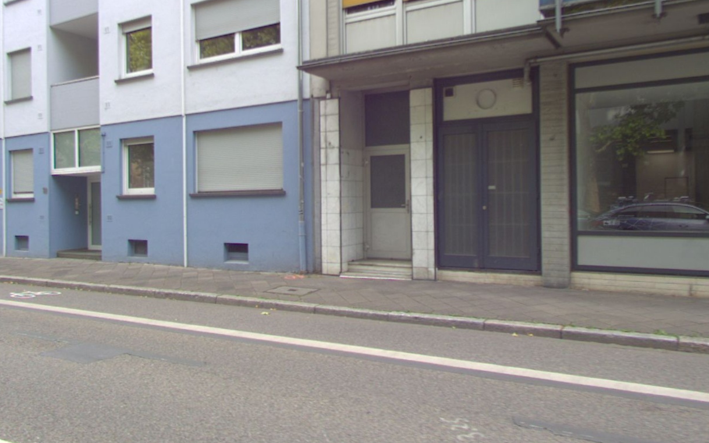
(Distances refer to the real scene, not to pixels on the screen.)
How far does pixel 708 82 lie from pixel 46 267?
1421 centimetres

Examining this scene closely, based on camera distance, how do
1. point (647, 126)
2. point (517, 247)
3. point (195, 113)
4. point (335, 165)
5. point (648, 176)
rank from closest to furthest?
1. point (517, 247)
2. point (335, 165)
3. point (195, 113)
4. point (647, 126)
5. point (648, 176)

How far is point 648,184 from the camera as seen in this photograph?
85.9ft

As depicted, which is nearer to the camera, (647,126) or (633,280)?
(633,280)

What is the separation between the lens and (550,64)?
8.95 meters

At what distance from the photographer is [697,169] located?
20958mm

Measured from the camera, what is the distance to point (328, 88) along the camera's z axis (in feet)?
35.5

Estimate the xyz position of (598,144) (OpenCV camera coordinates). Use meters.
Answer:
(4.78, -1.47, 11.54)

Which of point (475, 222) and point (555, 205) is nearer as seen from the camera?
point (555, 205)

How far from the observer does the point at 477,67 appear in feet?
31.1

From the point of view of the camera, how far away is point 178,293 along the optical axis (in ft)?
32.6

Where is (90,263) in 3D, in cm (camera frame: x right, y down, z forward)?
(-675, 104, 1464)

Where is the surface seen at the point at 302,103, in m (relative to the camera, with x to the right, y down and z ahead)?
(-1.00, -2.20, 11.04)

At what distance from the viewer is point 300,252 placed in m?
11.2

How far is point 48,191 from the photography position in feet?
50.4

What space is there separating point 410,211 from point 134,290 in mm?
5287

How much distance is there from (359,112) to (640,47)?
5017 millimetres

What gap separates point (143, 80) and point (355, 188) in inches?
233

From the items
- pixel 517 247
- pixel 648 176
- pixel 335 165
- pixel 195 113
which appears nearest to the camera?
pixel 517 247

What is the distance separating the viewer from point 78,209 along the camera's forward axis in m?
16.1

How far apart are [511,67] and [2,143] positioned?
47.6 feet

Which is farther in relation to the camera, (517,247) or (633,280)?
(517,247)

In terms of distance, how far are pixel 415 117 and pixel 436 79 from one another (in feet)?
2.35
